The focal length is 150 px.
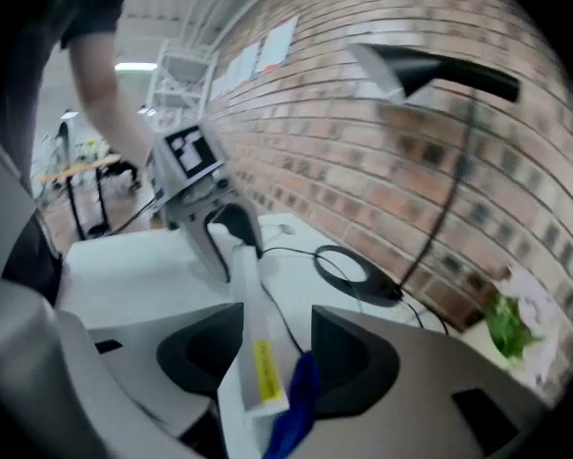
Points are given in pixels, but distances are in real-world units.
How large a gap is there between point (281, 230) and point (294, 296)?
8.18 inches

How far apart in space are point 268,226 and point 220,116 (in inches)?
43.81

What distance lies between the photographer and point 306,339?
0.162m

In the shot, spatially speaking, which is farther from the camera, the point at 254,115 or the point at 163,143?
the point at 254,115

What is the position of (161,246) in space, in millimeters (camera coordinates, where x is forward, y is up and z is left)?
(226, -32, 235)

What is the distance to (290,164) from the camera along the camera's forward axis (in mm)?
491

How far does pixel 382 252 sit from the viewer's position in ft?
1.054

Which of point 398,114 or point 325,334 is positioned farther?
point 398,114

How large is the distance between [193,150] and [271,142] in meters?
0.495

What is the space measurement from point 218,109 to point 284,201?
111.3cm

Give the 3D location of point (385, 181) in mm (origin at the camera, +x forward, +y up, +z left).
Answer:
(294, 108, -223)

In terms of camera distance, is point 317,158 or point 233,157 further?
point 233,157

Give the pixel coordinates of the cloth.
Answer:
[295,416]

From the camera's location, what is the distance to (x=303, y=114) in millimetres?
416

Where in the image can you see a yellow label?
[266,370]

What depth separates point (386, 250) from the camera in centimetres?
31.4

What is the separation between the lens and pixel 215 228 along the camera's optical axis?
326mm

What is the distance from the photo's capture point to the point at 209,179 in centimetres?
16.3

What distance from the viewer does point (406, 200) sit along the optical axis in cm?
26.7
